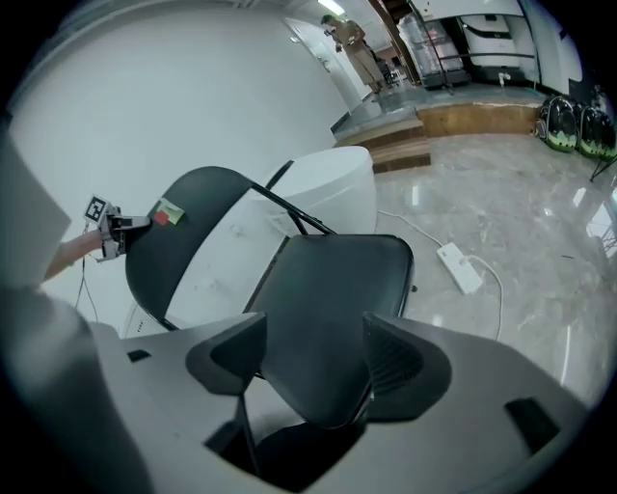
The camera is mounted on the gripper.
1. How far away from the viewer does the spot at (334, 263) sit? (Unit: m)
~0.326 meters
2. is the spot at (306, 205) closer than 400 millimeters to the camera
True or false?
false
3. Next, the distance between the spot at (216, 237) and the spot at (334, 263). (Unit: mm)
~791 millimeters
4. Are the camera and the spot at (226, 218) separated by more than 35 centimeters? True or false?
true
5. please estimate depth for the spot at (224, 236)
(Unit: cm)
~83.7 centimeters
